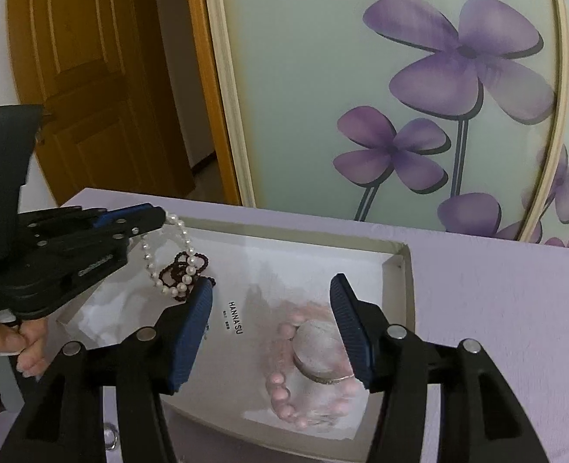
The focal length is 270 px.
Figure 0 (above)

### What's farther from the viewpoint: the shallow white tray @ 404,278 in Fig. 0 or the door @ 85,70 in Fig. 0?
door

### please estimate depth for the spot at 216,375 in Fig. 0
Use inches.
6.9

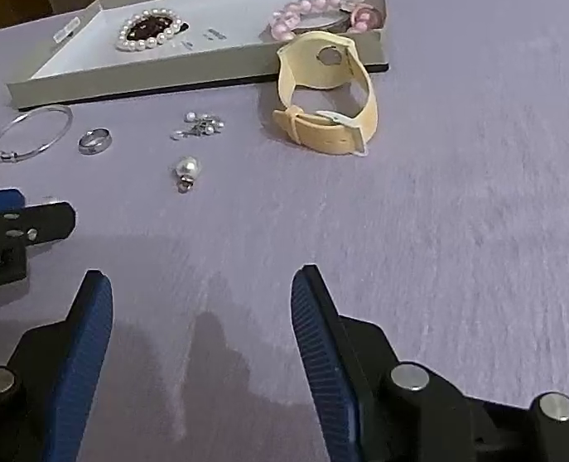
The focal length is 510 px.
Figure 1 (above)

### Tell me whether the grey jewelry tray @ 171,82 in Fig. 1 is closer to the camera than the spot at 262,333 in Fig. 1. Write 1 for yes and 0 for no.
0

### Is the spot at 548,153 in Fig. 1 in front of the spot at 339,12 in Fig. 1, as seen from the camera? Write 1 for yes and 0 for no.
1

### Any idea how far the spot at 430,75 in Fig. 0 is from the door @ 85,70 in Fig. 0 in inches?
58.3

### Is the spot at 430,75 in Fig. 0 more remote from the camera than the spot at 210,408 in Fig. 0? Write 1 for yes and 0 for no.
1

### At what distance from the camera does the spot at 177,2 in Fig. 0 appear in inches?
53.2

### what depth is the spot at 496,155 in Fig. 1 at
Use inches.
9.2

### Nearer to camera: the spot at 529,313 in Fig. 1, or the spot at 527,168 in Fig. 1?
spot at 529,313 in Fig. 1

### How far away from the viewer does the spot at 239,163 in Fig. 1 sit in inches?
10.6

